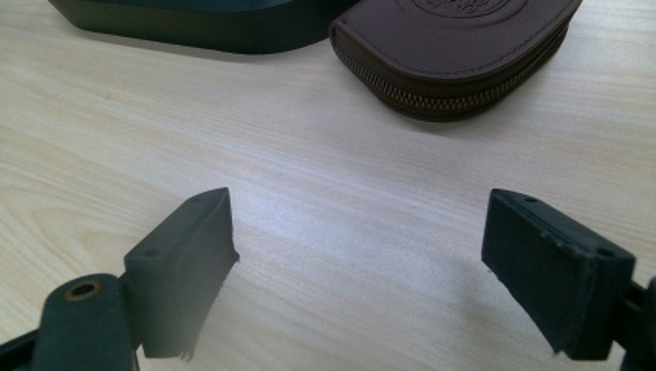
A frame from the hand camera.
Q1. Which object lies further away from the lens, pixel (571, 116) or pixel (412, 356)?
A1. pixel (571, 116)

Q2. distance from pixel (265, 51) to pixel (604, 22) (centimetres)?
A2. 17.5 cm

Q3. Which is nearer in depth, pixel (471, 224) or pixel (604, 22)?
A3. pixel (471, 224)

Q4. Camera distance of pixel (265, 51) (centimetres)?
A4. 20.0 cm

Q5. distance camera pixel (222, 124)
(in centimetres)
A5. 18.3 cm

Q6. Camera-to-pixel (325, 241) range (centimetres)?
A6. 14.0 cm

Q7. Measure the straight-line distance from pixel (325, 241) to pixel (412, 356). (in centimetres)
A7. 5.2 cm

